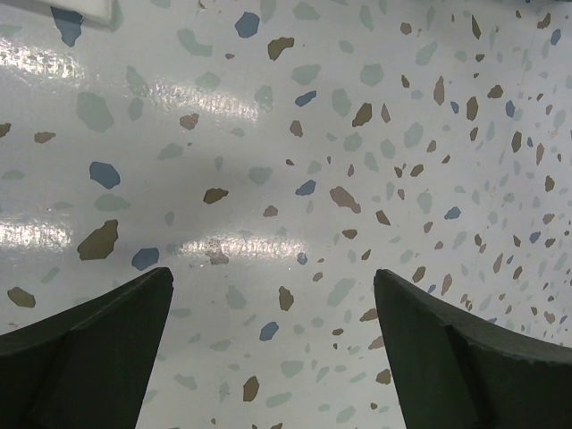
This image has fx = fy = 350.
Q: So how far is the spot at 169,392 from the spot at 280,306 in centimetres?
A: 9.0 cm
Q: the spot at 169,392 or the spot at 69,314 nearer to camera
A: the spot at 69,314
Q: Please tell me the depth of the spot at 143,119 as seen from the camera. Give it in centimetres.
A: 18.3 cm
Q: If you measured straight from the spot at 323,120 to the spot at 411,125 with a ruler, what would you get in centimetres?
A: 7.7 cm
